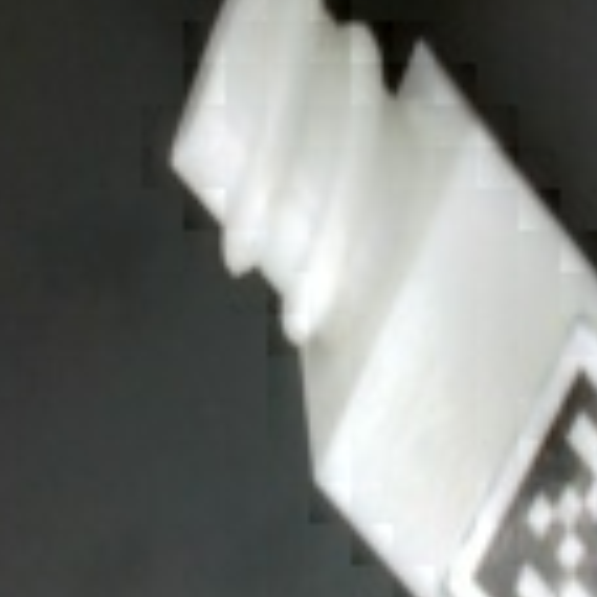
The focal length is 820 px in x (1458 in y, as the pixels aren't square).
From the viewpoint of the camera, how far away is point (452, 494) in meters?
0.101

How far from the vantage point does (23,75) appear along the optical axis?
4.62 inches

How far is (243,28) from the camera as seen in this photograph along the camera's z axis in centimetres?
9.8

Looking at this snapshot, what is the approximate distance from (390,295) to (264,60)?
2.2 cm

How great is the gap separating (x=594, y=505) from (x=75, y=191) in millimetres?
75

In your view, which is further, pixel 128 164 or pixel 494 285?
pixel 128 164

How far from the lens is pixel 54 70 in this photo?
118mm

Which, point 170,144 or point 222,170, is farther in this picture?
point 170,144

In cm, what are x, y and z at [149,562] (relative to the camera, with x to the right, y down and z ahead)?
(-2.4, 2.4, 13.3)

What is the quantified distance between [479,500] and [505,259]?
0.057 ft

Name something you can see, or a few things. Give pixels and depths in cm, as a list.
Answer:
- leg [416, 253]: 9.6 cm
- black-and-white tag [583, 526]: 10.3 cm

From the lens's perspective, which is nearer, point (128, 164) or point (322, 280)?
point (322, 280)

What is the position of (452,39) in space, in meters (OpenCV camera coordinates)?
(0.023, -0.021, 0.121)

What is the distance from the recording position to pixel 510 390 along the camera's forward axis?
99 mm

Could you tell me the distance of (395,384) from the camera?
98 millimetres

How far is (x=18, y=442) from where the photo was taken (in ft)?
0.419

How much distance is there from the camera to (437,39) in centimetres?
12.1
